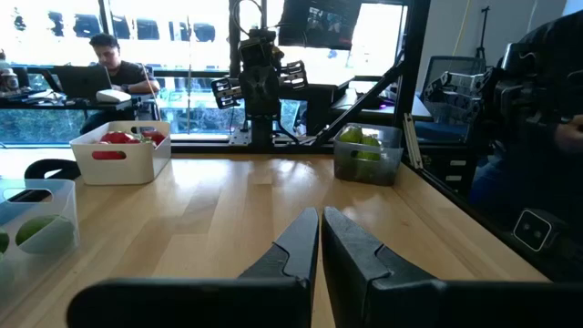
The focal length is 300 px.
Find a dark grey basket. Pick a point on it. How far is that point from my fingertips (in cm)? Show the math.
Where the fingertips would meet: pixel (321, 218), depth ~ 11.0 cm
Dark grey basket: pixel (375, 172), depth ~ 59.7 cm
Forward = object depth - fingertip depth = 59.7 - 11.0 = 48.7 cm
Right of the fingertips ~ 15.5 cm
Down from the fingertips ~ -0.7 cm
Distance = sqrt(forward**2 + right**2 + down**2) = sqrt(48.7**2 + 15.5**2 + (-0.7)**2) = 51.1 cm
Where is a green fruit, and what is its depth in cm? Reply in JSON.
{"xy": [39, 222], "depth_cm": 34.2}
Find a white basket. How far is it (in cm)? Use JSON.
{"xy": [134, 169], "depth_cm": 55.6}
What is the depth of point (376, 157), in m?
0.585
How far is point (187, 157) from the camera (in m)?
0.730
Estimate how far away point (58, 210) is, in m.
0.357
